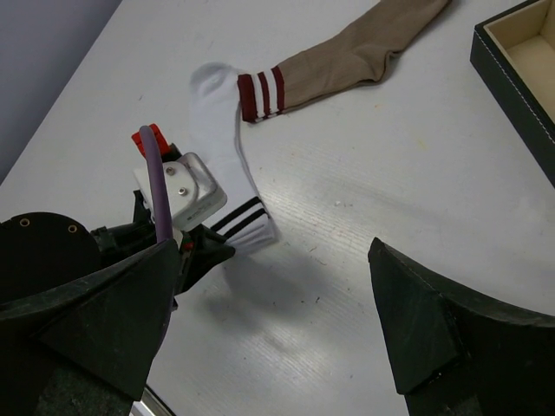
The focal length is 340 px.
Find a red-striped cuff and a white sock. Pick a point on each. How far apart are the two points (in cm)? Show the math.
Red-striped cuff: pixel (261, 90), depth ~ 44.4 cm
White sock: pixel (244, 221), depth ~ 39.8 cm
Difference in the image plane ~ 17.0 cm
Depth difference = 44.4 - 39.8 = 4.6 cm
Straight-line distance = sqrt(difference in the image plane**2 + depth difference**2) = sqrt(17.0**2 + 4.6**2) = 17.6 cm
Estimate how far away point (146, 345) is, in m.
0.116
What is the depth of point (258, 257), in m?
0.381
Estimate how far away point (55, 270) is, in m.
0.178
